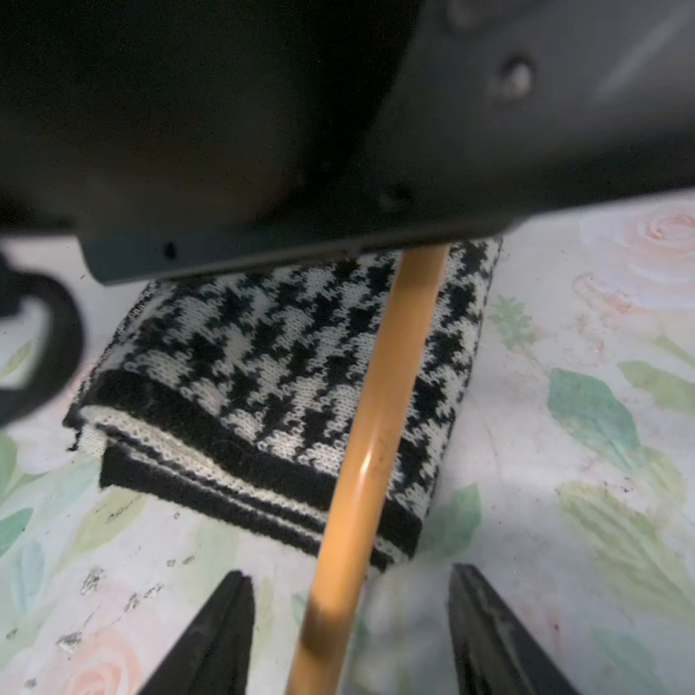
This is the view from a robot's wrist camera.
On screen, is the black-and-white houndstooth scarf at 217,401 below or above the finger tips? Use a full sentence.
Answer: The black-and-white houndstooth scarf at 217,401 appears above the finger tips in the image.
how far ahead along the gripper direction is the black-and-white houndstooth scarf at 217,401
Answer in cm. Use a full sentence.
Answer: In the gripper's forward direction, the gap from the tips to the black-and-white houndstooth scarf at 217,401 measures 5.5 centimetres.
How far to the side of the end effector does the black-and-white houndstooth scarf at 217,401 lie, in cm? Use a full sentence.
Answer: With respect to the gripper tips, the lateral displacement of the black-and-white houndstooth scarf at 217,401 is 4.5 centimetres left.
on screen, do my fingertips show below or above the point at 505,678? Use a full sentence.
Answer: The fingertips appear above the point at 505,678 in the photo.
